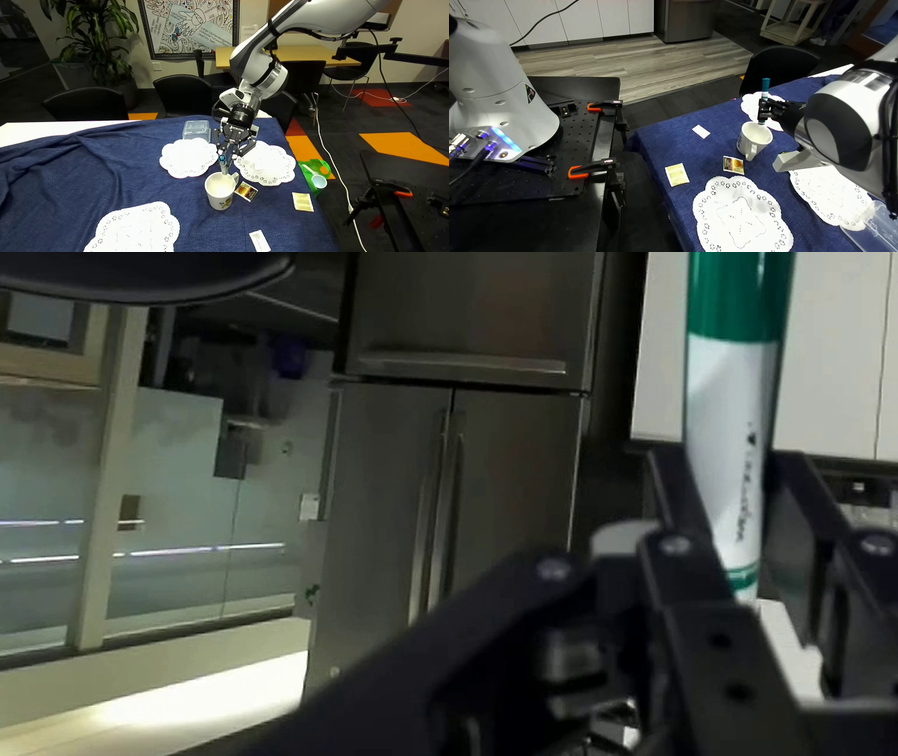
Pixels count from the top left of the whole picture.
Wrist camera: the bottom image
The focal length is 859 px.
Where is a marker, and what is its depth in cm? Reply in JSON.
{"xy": [742, 272], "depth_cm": 14.3}
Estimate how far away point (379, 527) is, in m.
3.069
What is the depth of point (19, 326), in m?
4.428
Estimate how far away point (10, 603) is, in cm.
450.9
